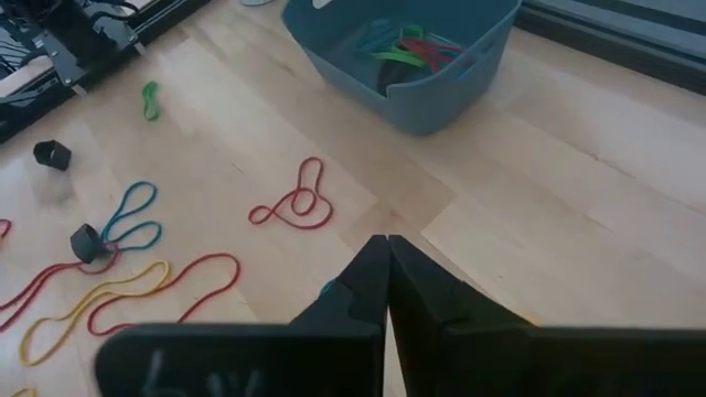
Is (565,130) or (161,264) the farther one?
(161,264)

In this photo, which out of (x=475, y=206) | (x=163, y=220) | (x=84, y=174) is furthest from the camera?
(x=84, y=174)

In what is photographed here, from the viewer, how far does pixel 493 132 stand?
12.40 inches

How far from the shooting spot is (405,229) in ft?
0.946

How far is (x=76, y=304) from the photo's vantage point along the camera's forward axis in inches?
13.02

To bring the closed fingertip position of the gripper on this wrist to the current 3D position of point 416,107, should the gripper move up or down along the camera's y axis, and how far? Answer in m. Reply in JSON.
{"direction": "up", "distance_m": 0.092}

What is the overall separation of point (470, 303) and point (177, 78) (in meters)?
0.527

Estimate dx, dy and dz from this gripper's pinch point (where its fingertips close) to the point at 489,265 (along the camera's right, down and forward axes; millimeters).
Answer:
(88, 30, 148)

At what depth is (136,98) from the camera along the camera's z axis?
1.595 ft

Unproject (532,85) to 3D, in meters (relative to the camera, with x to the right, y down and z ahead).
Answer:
(0.168, -0.104, 0.331)

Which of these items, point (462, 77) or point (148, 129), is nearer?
point (462, 77)

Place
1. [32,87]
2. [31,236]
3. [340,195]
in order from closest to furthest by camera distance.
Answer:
[340,195], [31,236], [32,87]

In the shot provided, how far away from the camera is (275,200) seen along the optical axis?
1.105 feet

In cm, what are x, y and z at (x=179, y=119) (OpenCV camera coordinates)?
(-21.3, -9.6, 43.8)

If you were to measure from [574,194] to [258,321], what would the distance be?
0.261 meters

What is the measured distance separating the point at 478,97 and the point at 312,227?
0.197 meters

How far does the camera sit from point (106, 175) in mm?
418

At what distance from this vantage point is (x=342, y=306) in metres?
0.063

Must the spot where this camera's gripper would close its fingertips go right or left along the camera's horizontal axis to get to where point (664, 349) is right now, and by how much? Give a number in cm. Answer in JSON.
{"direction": "right", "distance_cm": 1.9}

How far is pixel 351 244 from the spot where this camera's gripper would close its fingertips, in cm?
18.6

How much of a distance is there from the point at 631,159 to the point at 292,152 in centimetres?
29.0

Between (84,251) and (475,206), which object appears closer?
(475,206)

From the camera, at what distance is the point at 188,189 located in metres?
0.373

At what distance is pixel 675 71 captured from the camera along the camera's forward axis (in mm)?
292

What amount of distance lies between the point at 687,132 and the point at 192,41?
0.585 m

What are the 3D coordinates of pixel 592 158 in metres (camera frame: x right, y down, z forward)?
(0.190, -0.031, 0.280)

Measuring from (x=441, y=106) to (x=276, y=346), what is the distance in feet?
0.958
